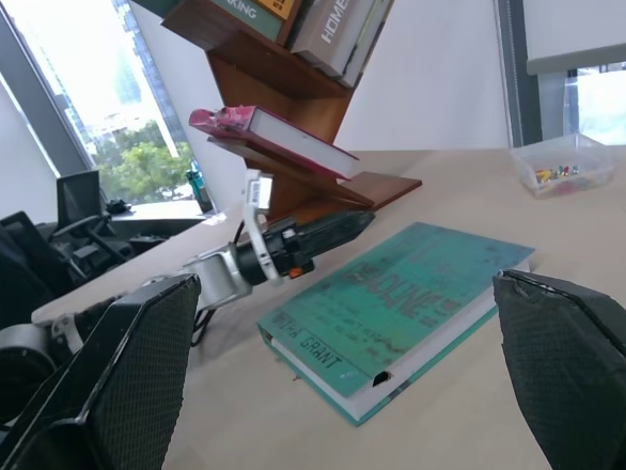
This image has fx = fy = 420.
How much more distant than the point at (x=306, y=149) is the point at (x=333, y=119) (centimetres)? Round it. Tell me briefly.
11 centimeters farther.

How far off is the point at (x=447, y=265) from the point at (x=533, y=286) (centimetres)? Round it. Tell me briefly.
roughly 35 centimeters

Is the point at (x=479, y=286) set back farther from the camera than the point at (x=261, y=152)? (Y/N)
N

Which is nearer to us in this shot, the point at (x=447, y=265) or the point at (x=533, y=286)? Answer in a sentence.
That would be the point at (x=533, y=286).

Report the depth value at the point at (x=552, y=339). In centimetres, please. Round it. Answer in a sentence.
That's 8 centimeters.

